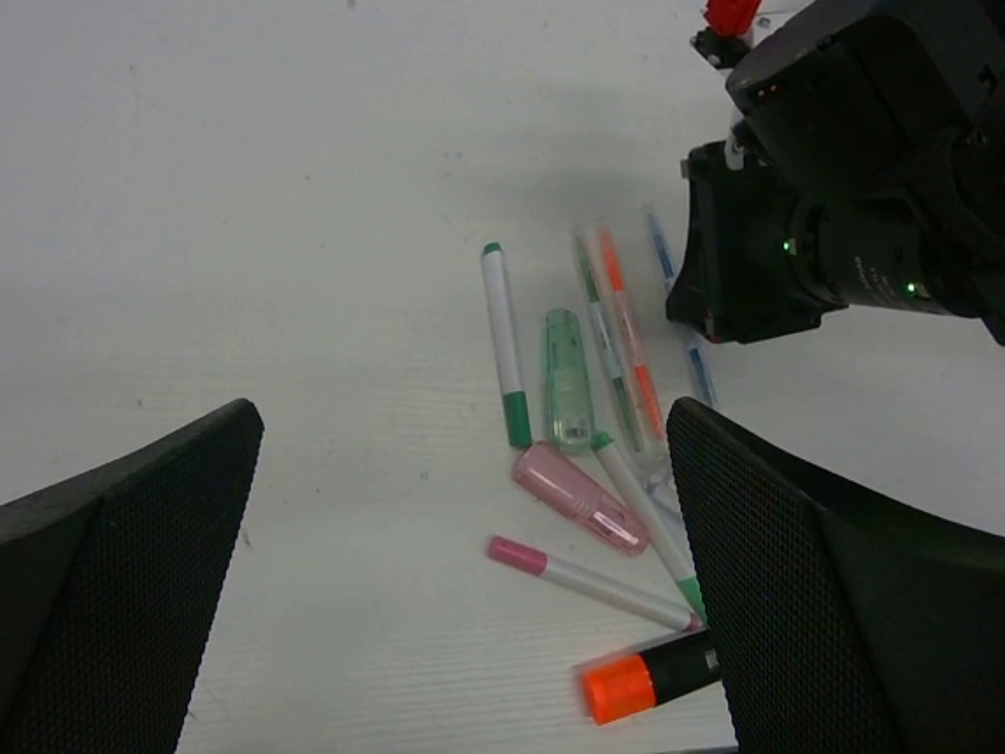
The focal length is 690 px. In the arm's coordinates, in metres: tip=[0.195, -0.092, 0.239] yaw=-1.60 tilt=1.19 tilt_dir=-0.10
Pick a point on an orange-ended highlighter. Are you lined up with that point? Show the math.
Orange-ended highlighter: pixel (649, 679)
Going straight down, the gripper lands at: (395, 526)
Offset right in the picture: about 0.133 m
Offset up in the picture: about -0.076 m
Picture right, in the arm's axes = (cos(yaw), sin(yaw)) = (cos(-1.60), sin(-1.60)) = (-0.029, -1.000)
Picture up, in the arm's axes = (-sin(yaw), cos(yaw)) = (1.000, -0.029)
Move = offset right * picture right + offset up * picture up = 0.133 * (-0.029, -1.000) + (-0.076) * (1.000, -0.029) = (-0.080, -0.131) m
Target = tip + move = (0.195, -0.092) + (-0.080, -0.131) = (0.115, -0.223) m
Length of the move = sqrt((-0.080)^2 + (-0.131)^2) = 0.153 m
Lined up (within 0.02 m)? 0.153 >= 0.02, so no
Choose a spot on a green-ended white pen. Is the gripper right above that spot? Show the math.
Green-ended white pen: pixel (504, 348)
Going straight down, the gripper lands at: (395, 526)
Offset right in the picture: about 0.058 m
Offset up in the picture: about 0.101 m
Picture right, in the arm's axes = (cos(yaw), sin(yaw)) = (cos(-1.60), sin(-1.60)) = (-0.029, -1.000)
Picture up, in the arm's axes = (-sin(yaw), cos(yaw)) = (1.000, -0.029)
Move = offset right * picture right + offset up * picture up = 0.058 * (-0.029, -1.000) + 0.101 * (1.000, -0.029) = (0.099, -0.061) m
Target = tip + move = (0.195, -0.092) + (0.099, -0.061) = (0.294, -0.153) m
Length of the move = sqrt(0.099^2 + (-0.061)^2) = 0.116 m
Lined up (within 0.02 m)? 0.116 >= 0.02, so no
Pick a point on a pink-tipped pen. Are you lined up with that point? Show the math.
Pink-tipped pen: pixel (588, 579)
Going straight down, the gripper lands at: (395, 526)
Offset right in the picture: about 0.105 m
Offset up in the picture: about -0.027 m
Picture right, in the arm's axes = (cos(yaw), sin(yaw)) = (cos(-1.60), sin(-1.60)) = (-0.029, -1.000)
Picture up, in the arm's axes = (-sin(yaw), cos(yaw)) = (1.000, -0.029)
Move = offset right * picture right + offset up * picture up = 0.105 * (-0.029, -1.000) + (-0.027) * (1.000, -0.029) = (-0.030, -0.104) m
Target = tip + move = (0.195, -0.092) + (-0.030, -0.104) = (0.165, -0.196) m
Length of the move = sqrt((-0.030)^2 + (-0.104)^2) = 0.108 m
Lined up (within 0.02 m)? 0.108 >= 0.02, so no
